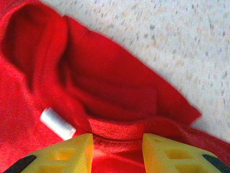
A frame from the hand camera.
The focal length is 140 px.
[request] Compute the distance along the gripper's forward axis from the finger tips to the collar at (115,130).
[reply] The forward offset of the collar at (115,130) from the gripper's fingertips along the gripper's pointing direction is 0.5cm.
